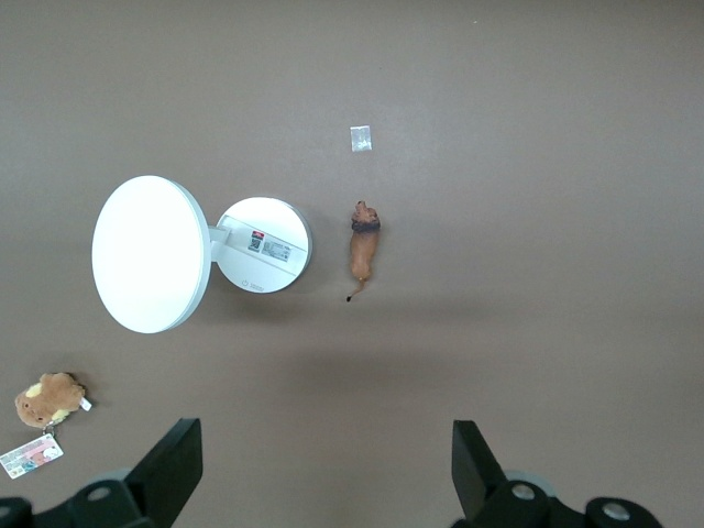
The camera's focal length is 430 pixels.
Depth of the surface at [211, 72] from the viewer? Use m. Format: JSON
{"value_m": 0.523}
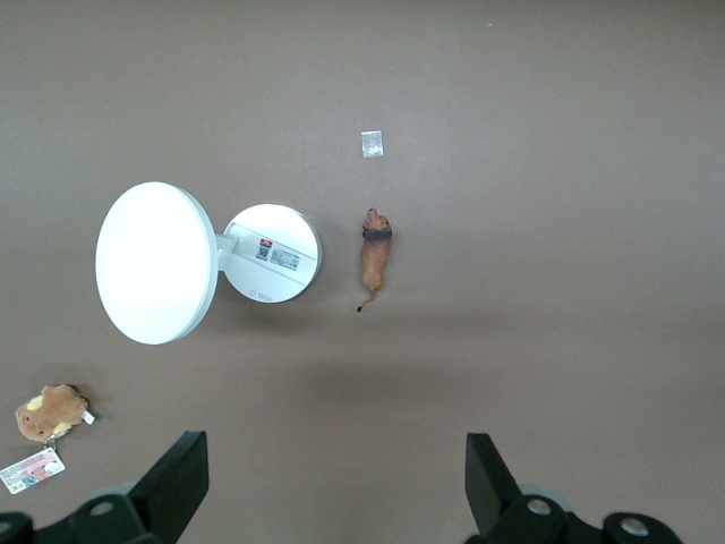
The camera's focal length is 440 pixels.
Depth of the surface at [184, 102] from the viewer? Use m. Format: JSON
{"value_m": 0.529}
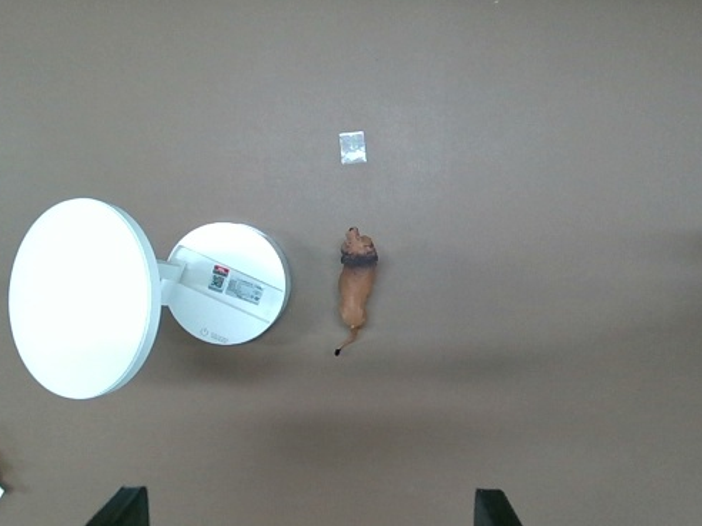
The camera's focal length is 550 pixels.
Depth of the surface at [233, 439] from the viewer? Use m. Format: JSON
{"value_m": 0.562}
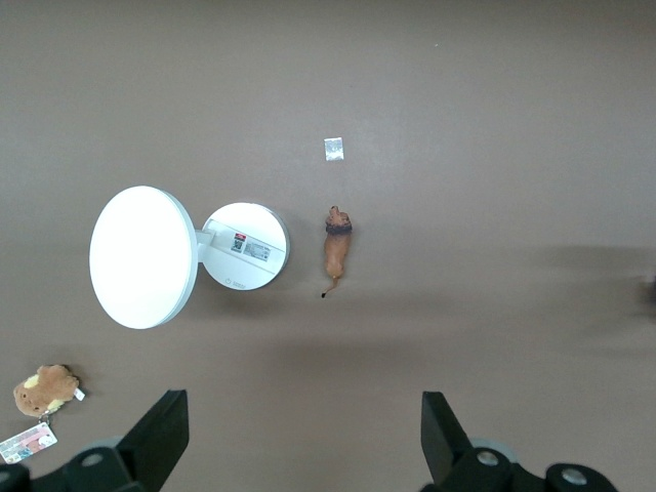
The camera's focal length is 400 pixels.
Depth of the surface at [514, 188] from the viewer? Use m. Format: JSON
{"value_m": 0.538}
